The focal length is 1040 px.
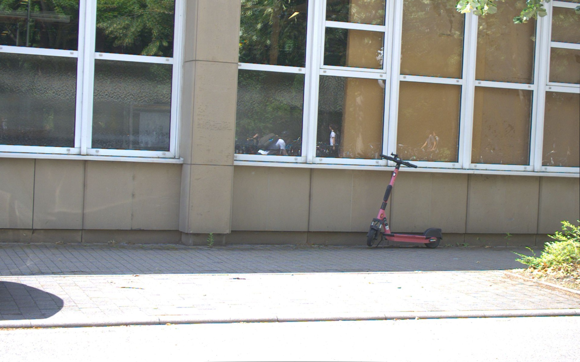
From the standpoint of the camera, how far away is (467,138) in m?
14.3

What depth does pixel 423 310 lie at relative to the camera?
954 centimetres

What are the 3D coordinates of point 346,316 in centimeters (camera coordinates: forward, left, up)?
(910, -51, -122)

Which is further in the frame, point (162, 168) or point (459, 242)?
point (459, 242)

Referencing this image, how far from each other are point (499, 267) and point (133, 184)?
4550mm

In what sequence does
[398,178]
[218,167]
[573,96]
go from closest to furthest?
1. [218,167]
2. [398,178]
3. [573,96]

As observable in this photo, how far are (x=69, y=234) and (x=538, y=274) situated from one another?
546 cm

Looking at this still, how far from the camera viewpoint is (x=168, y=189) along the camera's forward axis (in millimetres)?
12648

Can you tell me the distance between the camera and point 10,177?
12.0m

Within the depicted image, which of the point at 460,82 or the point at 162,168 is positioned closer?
the point at 162,168

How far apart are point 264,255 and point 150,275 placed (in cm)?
229

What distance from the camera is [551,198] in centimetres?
1466

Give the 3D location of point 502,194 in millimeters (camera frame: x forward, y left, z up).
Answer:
(14354, -2979, -235)

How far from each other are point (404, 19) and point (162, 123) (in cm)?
352

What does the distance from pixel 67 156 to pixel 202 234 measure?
1.85 metres

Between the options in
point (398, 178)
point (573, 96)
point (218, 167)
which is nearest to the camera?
point (218, 167)

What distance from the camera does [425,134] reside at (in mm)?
14138

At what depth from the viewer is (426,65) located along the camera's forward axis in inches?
555

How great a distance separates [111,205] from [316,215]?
105 inches

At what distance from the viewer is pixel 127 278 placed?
1036 centimetres

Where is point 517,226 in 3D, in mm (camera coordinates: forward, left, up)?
(14487, -3214, -685)

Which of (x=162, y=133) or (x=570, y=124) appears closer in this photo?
(x=162, y=133)

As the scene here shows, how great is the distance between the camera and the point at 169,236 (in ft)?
41.8
